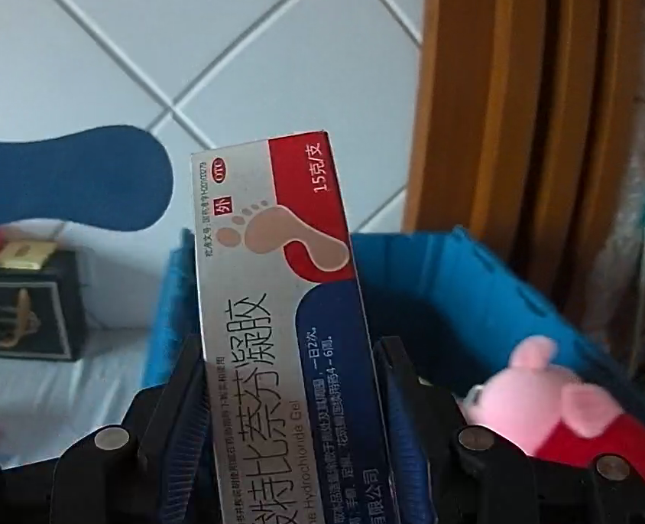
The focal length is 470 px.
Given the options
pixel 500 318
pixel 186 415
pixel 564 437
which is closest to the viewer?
pixel 186 415

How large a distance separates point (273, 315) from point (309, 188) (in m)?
0.031

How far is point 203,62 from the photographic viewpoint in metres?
0.735

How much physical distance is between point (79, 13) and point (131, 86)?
0.166 metres

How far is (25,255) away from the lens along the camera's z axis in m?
0.721

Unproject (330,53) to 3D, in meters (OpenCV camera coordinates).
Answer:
(0.018, -0.368, 0.780)

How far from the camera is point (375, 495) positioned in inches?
3.66

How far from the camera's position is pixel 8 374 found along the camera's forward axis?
69.9 cm

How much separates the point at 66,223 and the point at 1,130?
219 millimetres

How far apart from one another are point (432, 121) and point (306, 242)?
2.364 feet

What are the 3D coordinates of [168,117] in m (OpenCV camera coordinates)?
(-0.267, -0.249, 0.759)

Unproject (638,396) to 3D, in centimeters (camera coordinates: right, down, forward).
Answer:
(27.6, 12.2, 33.3)

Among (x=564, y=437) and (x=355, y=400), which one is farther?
(x=564, y=437)

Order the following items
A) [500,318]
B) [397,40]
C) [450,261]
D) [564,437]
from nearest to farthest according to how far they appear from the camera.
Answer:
[564,437], [500,318], [450,261], [397,40]

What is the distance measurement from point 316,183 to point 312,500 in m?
0.072

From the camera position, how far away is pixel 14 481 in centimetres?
6.4

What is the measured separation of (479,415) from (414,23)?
2.378 feet

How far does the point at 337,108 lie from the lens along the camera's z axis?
2.709ft

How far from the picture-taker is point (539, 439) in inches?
10.91

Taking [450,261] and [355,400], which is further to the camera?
[450,261]

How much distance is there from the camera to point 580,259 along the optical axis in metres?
0.931

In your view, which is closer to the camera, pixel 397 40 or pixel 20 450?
pixel 20 450

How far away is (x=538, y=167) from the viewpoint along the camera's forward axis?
32.97 inches
